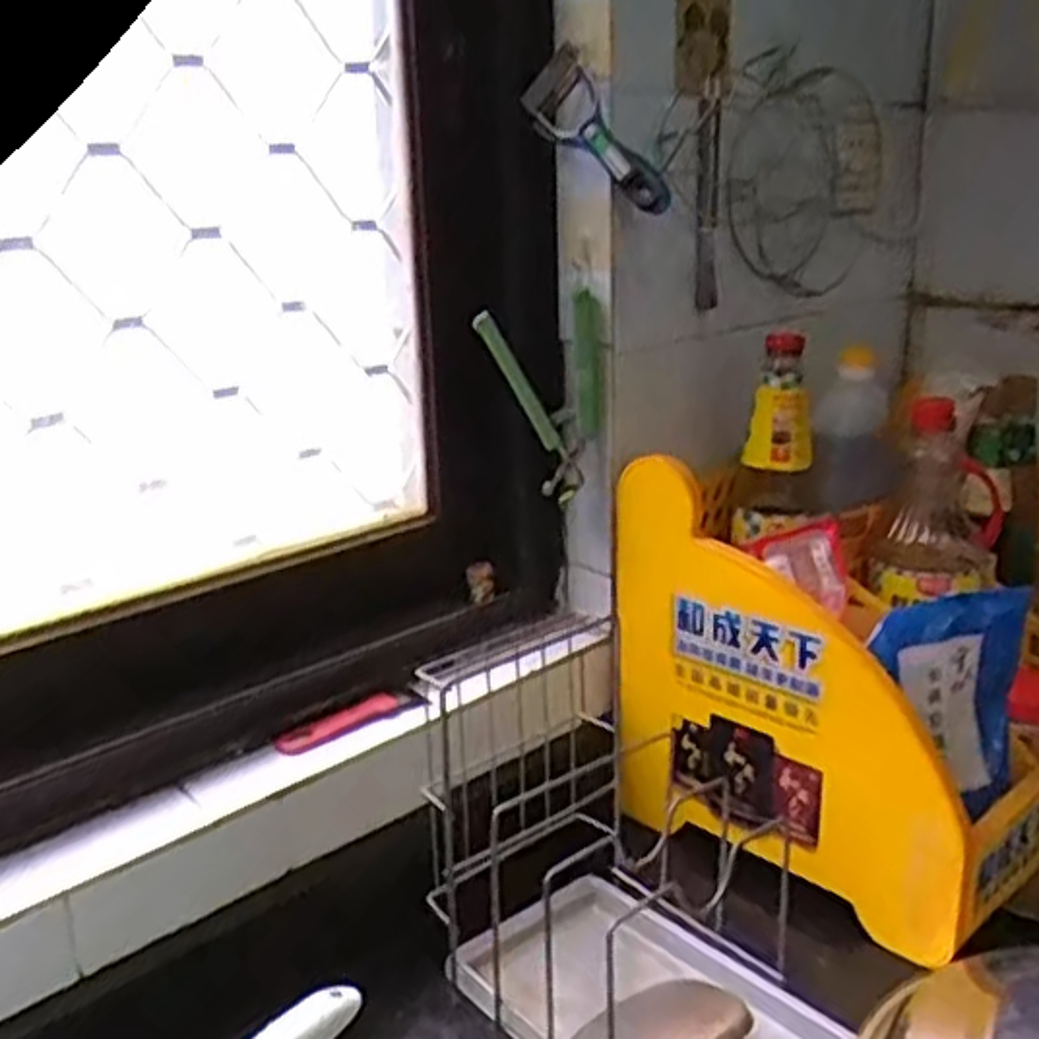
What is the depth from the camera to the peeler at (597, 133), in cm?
83.8
